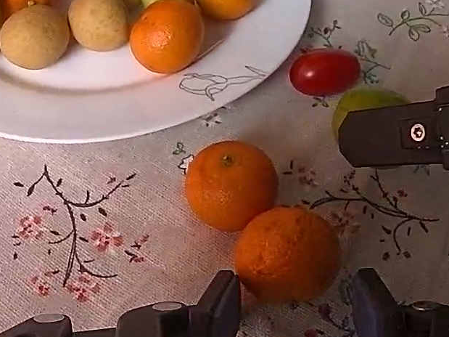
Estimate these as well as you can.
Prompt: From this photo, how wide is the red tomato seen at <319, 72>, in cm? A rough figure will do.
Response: The real width of the red tomato seen at <319, 72> is roughly 2cm.

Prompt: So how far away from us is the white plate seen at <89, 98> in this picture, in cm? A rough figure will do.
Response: From where the picture was taken, the white plate seen at <89, 98> is about 20cm away.

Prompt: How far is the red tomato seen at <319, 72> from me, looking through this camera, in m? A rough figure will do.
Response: The distance between the lens and the red tomato seen at <319, 72> is 0.22m.

